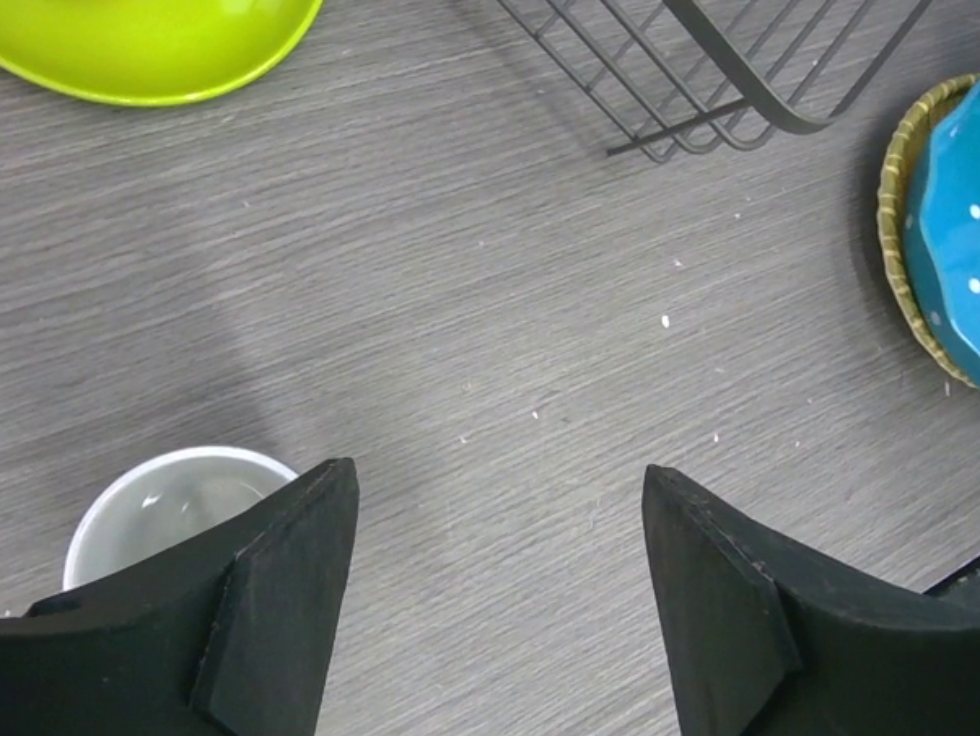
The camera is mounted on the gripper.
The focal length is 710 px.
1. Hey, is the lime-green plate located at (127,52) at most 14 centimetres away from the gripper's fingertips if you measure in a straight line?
No
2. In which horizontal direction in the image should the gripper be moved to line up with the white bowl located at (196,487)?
left
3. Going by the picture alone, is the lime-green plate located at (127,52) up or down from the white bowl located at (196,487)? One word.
up
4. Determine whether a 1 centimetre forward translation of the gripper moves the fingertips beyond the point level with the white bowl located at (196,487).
No
